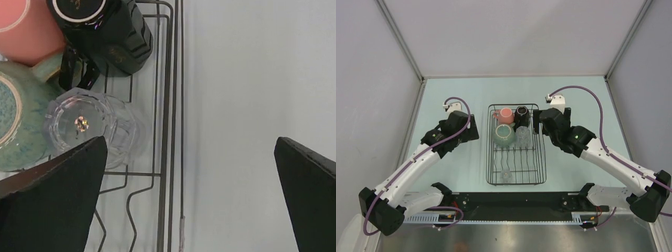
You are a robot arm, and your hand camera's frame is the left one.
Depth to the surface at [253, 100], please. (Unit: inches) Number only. 13.9
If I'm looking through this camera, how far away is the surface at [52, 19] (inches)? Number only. 10.9
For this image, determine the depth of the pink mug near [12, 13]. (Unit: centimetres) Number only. 25.7
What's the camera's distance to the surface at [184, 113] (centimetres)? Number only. 35.9
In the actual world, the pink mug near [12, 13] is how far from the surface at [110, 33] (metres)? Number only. 0.085
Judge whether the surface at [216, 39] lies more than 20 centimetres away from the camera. Yes
